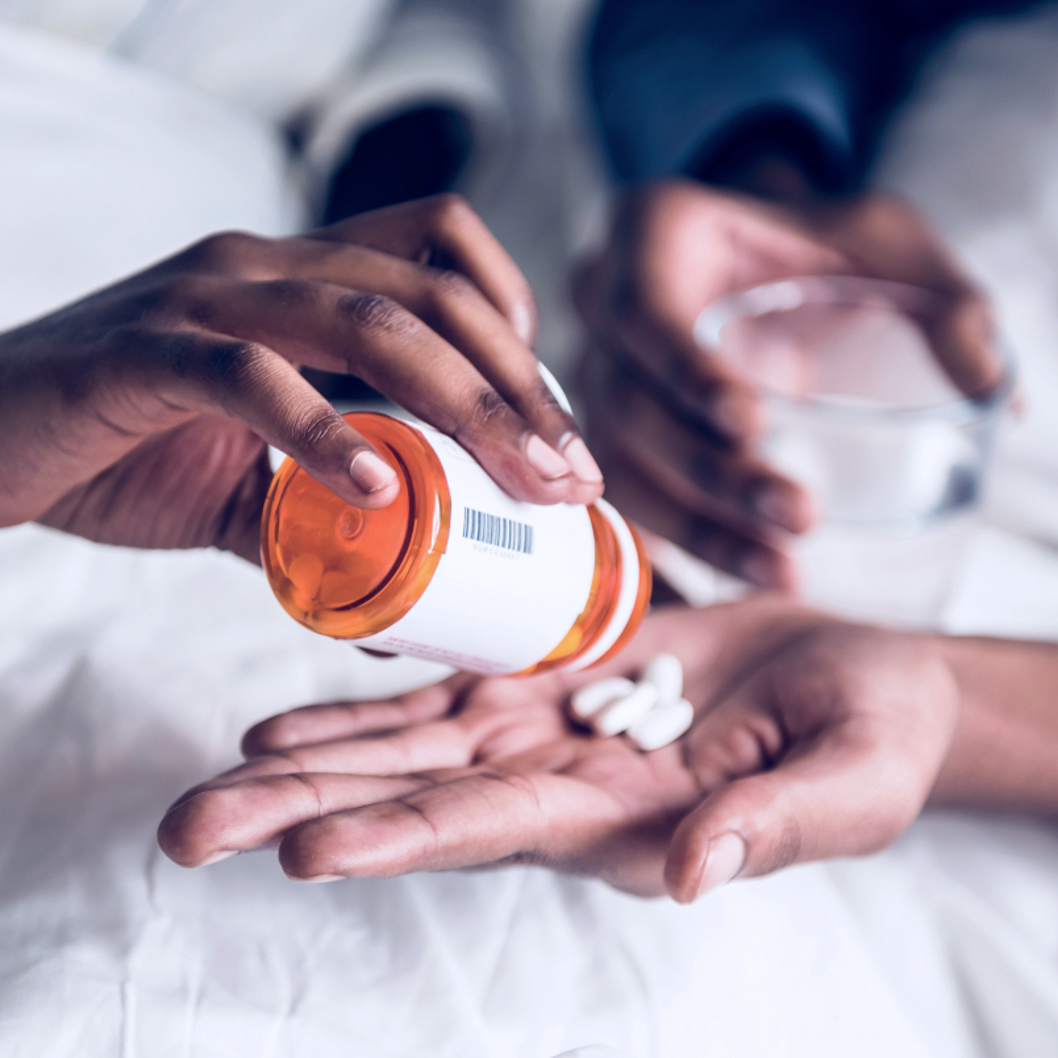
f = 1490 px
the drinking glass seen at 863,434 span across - 0.068 metres
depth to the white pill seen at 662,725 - 0.307 metres
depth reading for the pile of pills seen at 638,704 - 0.309 metres
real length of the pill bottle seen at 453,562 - 0.070 metres
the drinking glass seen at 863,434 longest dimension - 0.099 metres
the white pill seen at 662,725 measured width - 0.008 metres
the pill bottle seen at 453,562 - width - 0.037 metres
